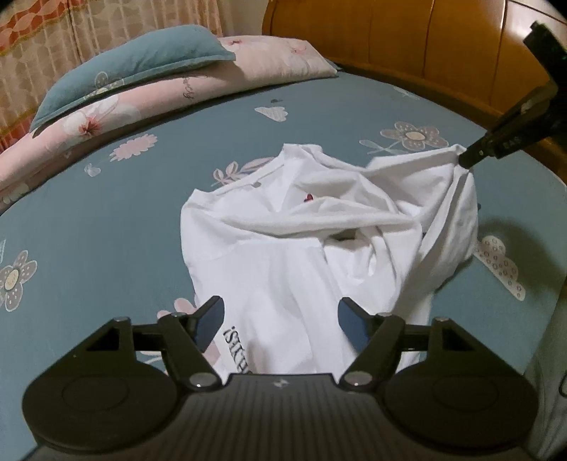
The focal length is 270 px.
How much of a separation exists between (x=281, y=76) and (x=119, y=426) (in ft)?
3.241

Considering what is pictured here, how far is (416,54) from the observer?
65.0cm

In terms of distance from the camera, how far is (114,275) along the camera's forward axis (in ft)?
1.059

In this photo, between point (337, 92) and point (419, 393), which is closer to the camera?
point (419, 393)

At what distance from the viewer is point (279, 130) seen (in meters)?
0.569

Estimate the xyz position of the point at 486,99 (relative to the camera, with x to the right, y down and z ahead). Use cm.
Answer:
(61.3, -41.6, 52.1)

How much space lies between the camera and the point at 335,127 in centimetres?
56.2

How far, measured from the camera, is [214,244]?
13.12 inches

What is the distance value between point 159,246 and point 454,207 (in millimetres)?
375

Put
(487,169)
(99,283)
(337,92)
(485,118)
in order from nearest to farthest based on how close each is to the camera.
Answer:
(99,283), (487,169), (485,118), (337,92)

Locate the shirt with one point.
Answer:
(283,255)

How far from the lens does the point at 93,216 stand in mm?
425

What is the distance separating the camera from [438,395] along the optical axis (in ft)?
0.160

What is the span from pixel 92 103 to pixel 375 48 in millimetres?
1022

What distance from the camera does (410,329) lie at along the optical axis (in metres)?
0.088

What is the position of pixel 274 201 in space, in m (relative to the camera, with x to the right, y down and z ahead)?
(-0.010, -0.057, 0.390)

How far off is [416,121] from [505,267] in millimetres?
468

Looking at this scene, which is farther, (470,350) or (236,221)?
(236,221)
